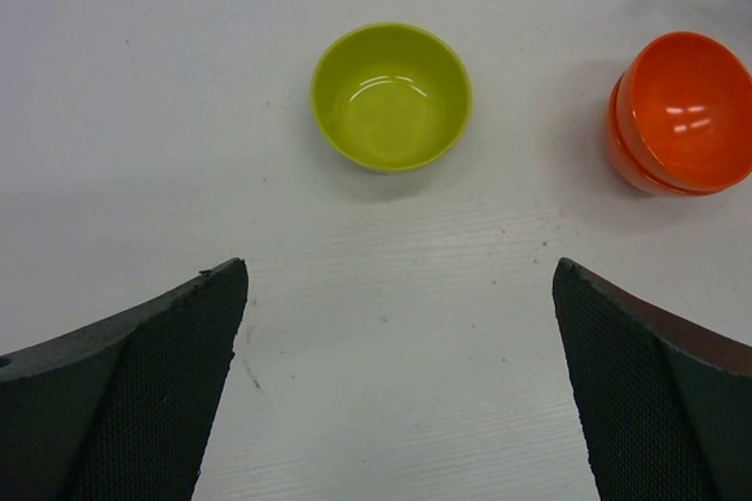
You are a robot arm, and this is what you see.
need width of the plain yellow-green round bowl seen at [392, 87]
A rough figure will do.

112 mm

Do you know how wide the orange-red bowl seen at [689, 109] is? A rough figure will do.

110 mm

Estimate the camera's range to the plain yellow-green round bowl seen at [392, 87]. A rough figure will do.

395 mm

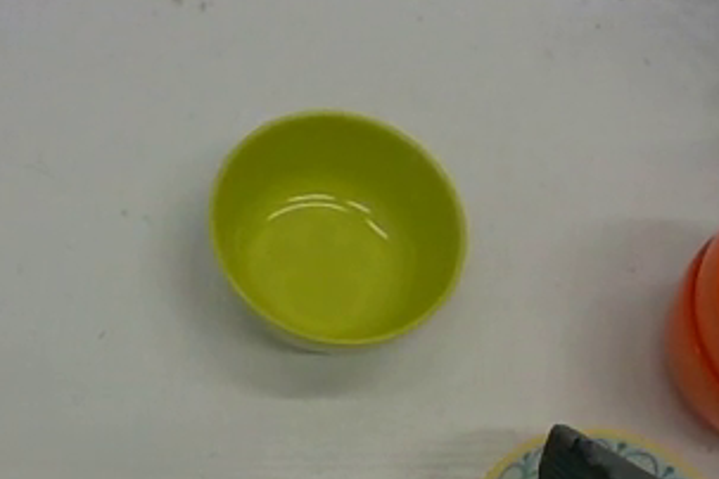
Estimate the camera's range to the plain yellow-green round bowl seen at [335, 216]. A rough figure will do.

443 mm

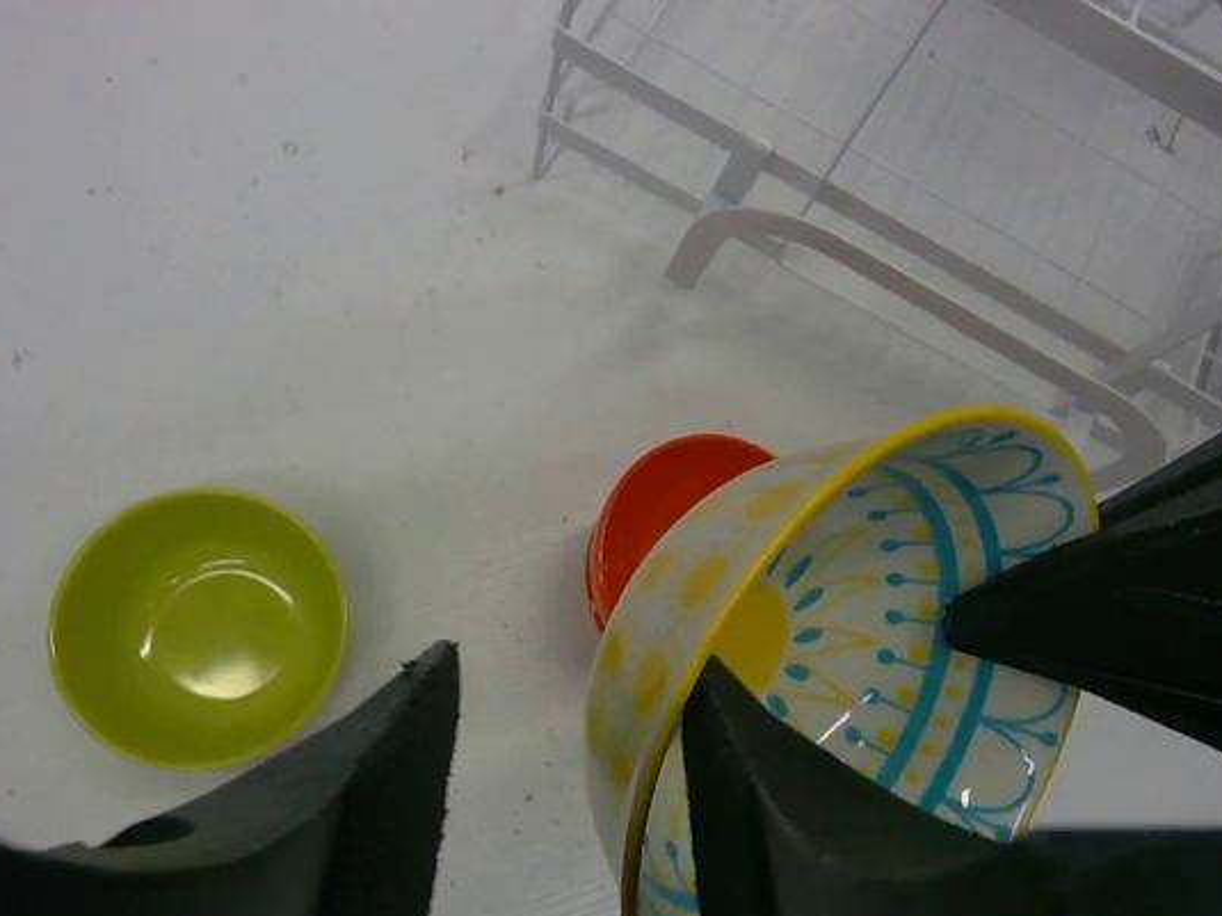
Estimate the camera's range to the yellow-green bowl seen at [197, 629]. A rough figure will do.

389 mm

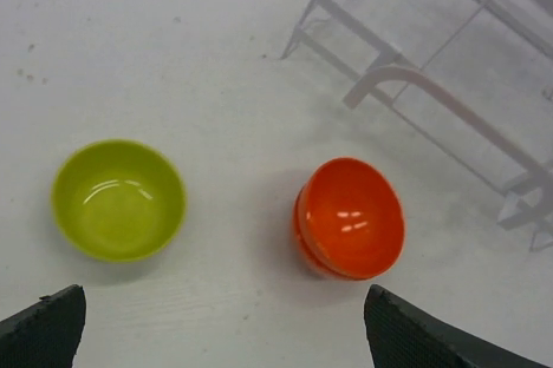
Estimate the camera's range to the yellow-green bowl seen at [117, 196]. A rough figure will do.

433 mm

